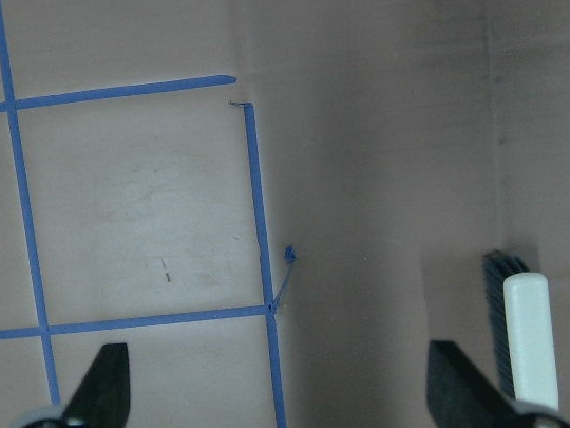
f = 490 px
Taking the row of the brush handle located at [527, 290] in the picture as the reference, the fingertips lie below it.
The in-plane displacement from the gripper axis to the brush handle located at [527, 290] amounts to 24 centimetres right and 8 centimetres down.
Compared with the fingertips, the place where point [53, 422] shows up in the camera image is lower.
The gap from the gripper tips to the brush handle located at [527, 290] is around 37 centimetres.
